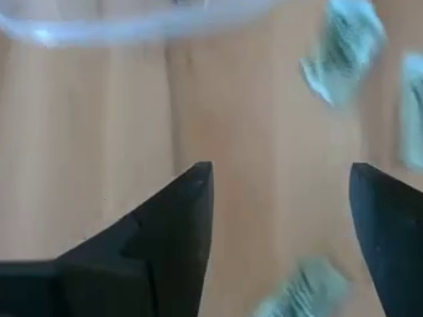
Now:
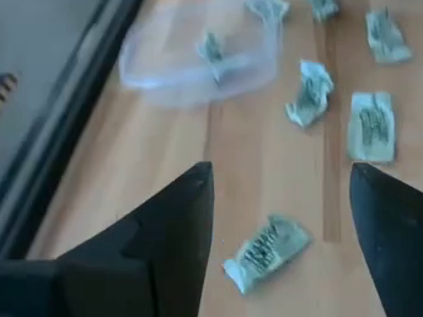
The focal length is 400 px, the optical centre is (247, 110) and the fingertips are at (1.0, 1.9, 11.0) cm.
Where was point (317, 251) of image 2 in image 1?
[359, 299]
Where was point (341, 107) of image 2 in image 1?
[384, 65]
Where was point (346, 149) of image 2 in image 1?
[394, 144]
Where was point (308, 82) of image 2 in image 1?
[337, 22]
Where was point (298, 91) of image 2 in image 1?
[321, 34]
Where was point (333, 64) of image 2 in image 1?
out of view
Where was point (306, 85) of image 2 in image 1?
[335, 26]
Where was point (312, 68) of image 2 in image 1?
[350, 1]
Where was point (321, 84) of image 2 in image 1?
[362, 31]
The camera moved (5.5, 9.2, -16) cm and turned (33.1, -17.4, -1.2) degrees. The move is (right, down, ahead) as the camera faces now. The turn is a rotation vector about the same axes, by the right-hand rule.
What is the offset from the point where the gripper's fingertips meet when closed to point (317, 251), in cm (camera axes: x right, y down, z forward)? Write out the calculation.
Match in image 1: (359, 299)
Lens distortion: small
Without the rotation = (359, 299) rotated by (-33.1, 17.4, 1.2) degrees = (676, 907)
Parallax in y = 907 - 251 = 656 px
Pixels from centre = 907 - 110 = 797 px
Depth = (focal length × move down - pixels from centre × move ahead) / parallax = (400 × 9.2 - 797 × (-16)) / 656 = (3680 - (-12752)) / 656 = 16432 / 656 = 25.0 cm
Right of the camera = (x - centre x) × depth / focal length = (317 - 247) × 25.0 / 400 = 4.4 cm
Down from the camera = (y - centre y) × depth / focal length = (251 - 110) × 25.0 / 400 = 8.8 cm
From the fingertips = (right, down, depth) - fingertips = (4.4, 8.8, 25.0) - (1.0, 1.9, 11.0) = (3.4, 6.9, 14.0) cm
Would the fingertips close on that exact spot? no
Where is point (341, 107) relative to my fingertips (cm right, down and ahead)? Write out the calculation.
Match in image 1: (384, 65)
Lens distortion: small
Without the rotation = (384, 65) rotated by (-33.1, 17.4, 1.2) degrees = (573, 334)
Parallax in x = 573 - 341 = 232 px
Pixels from centre = 573 - 247 = 326 px
Depth = (focal length × move right - pixels from centre × move ahead) / parallax = (400 × 5.5 - 326 × (-16)) / 232 = (2200 - (-5216)) / 232 = 7416 / 232 = 32.0 cm
Right of the camera = (x - centre x) × depth / focal length = (341 - 247) × 32.0 / 400 = 7.5 cm
Down from the camera = (y - centre y) × depth / focal length = (107 - 110) × 32.0 / 400 = -0.2 cm
From the fingertips = (right, down, depth) - fingertips = (7.5, -0.2, 32.0) - (1.0, 1.9, 11.0) = (6.5, -2.1, 21.0) cm
Would the fingertips close on that exact spot? no
